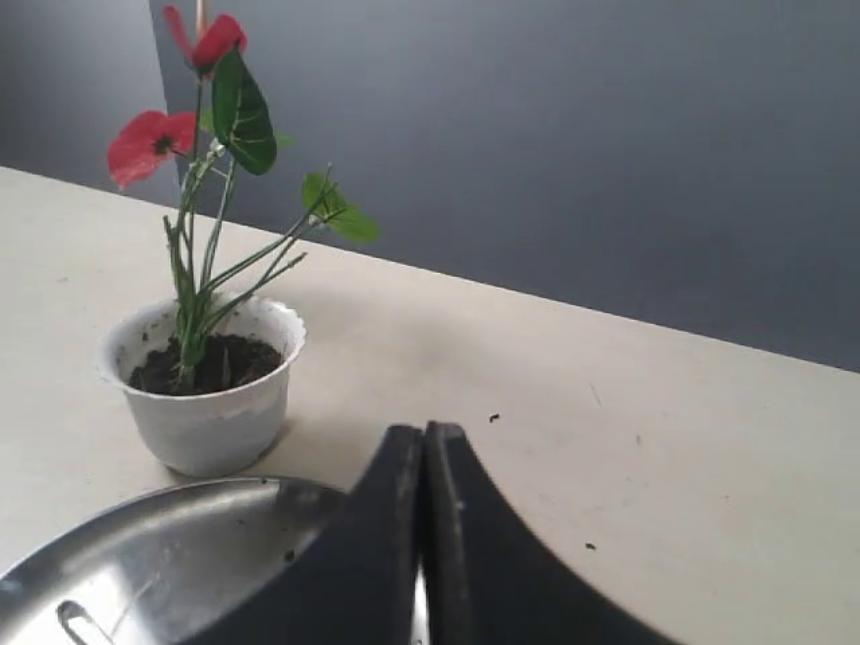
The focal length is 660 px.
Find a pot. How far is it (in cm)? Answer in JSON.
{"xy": [208, 405], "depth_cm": 37.6}
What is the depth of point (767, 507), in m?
0.437
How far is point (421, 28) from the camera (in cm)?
86.1
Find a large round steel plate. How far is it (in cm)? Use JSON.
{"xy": [176, 551], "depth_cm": 37.2}
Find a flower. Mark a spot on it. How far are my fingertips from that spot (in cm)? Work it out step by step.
Where the fingertips would meet: pixel (425, 469), depth ≈ 12.0 cm
Flower: pixel (152, 141), depth ≈ 57.2 cm
Forward = object depth - fingertip depth = 57.2 - 12.0 = 45.2 cm
Right of the fingertips ≈ -23.6 cm
Down from the fingertips ≈ -16.2 cm
Straight-line distance = √(forward² + right² + down²) = √(45.2² + (-23.6)² + (-16.2)²) = 53.5 cm
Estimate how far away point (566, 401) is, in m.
0.526
